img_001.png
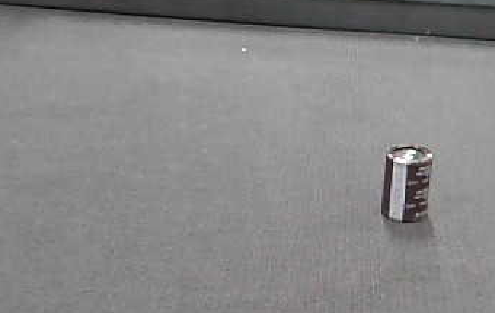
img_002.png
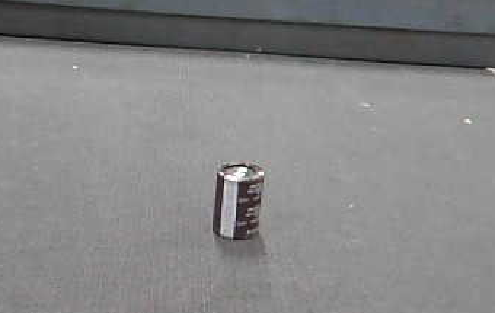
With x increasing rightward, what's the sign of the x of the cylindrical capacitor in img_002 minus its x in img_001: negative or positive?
negative
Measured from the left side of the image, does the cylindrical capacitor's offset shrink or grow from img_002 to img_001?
grow
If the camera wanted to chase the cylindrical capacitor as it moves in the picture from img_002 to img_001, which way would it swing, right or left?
right
